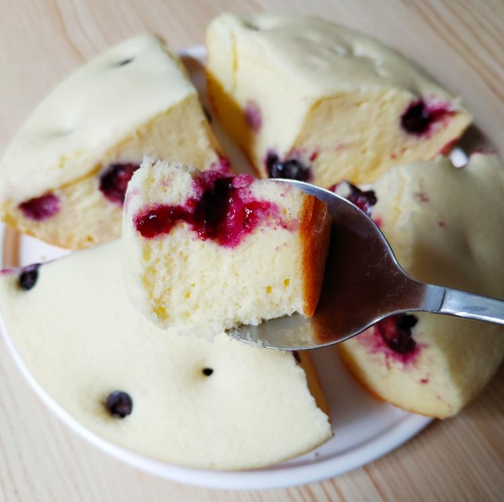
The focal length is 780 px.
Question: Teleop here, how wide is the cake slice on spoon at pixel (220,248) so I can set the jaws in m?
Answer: Roughly 0.052 m.

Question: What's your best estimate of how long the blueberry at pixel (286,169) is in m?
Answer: around 0.015 m

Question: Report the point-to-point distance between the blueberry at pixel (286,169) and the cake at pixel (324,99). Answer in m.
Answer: Estimated: 0.028 m.

